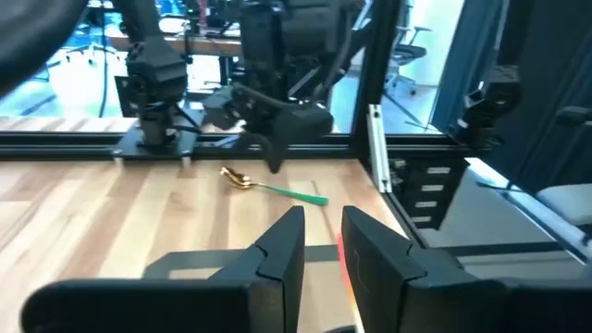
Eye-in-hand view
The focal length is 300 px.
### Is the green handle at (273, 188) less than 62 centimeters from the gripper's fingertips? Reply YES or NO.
YES.

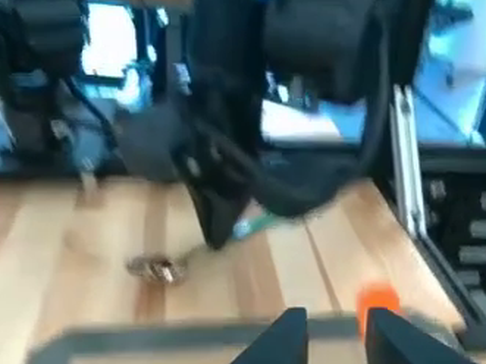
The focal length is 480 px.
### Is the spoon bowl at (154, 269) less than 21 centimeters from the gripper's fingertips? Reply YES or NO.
NO.

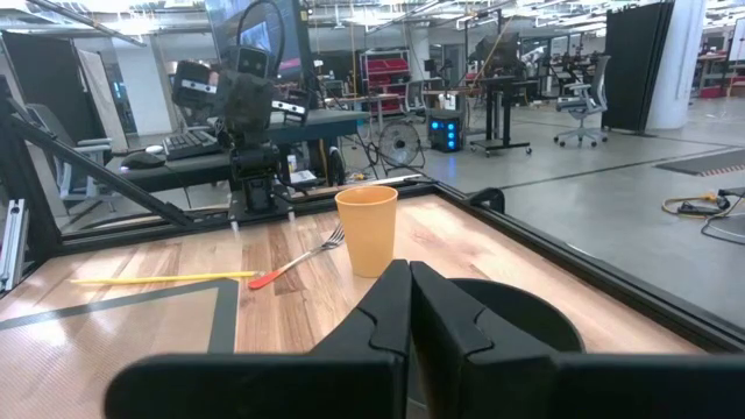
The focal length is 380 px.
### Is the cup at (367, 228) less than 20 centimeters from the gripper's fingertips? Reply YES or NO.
NO.

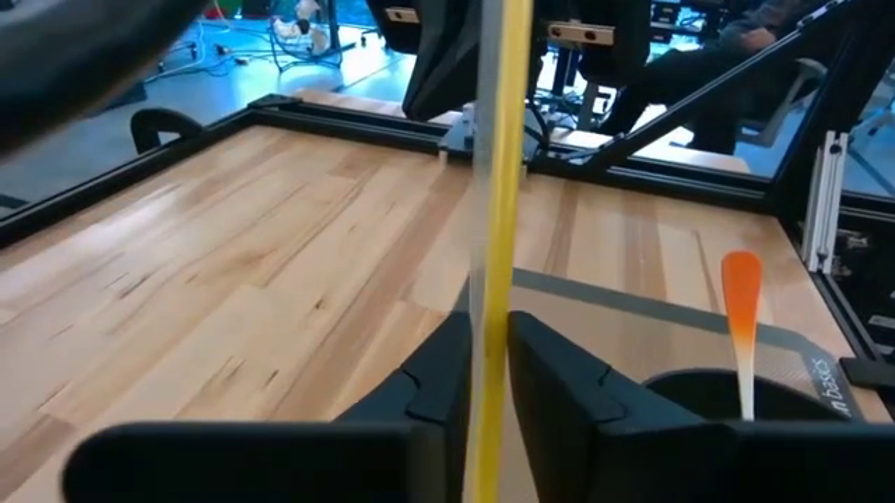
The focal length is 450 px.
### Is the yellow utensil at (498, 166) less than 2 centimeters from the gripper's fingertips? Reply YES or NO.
NO.

